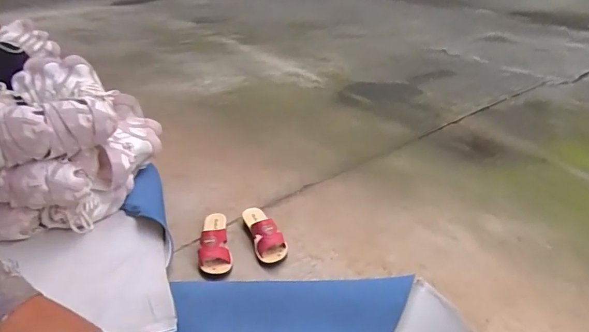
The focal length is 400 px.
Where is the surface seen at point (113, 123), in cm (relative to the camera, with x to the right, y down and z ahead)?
(-49.0, -11.6, 109.4)

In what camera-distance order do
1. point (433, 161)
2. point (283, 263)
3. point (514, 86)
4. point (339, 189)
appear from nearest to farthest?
point (283, 263) < point (339, 189) < point (433, 161) < point (514, 86)

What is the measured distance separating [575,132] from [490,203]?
75.4 centimetres

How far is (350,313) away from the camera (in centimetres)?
88.9

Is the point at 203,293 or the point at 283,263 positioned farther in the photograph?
the point at 283,263

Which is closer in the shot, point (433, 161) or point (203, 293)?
point (203, 293)

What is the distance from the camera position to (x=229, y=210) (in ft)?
4.187

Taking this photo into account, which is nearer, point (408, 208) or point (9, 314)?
point (9, 314)

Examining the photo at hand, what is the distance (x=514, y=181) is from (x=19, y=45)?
177.5cm

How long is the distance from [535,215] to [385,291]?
0.680 metres

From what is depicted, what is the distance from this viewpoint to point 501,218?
49.59 inches

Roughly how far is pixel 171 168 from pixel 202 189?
7.90 inches

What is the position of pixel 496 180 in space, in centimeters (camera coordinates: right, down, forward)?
(72.4, 5.3, 144.8)

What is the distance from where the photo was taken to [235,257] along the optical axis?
113.2cm

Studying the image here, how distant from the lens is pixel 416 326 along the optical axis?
862 mm

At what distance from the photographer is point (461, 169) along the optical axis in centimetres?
150.0

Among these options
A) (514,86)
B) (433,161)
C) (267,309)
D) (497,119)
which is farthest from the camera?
(514,86)

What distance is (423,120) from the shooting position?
71.20 inches

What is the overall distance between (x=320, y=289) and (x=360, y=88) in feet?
4.670

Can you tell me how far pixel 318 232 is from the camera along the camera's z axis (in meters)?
1.168

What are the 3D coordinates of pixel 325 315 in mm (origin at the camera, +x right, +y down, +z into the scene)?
(68, 330, 897)

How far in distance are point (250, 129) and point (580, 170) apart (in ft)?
4.225

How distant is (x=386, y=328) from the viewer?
0.870 m
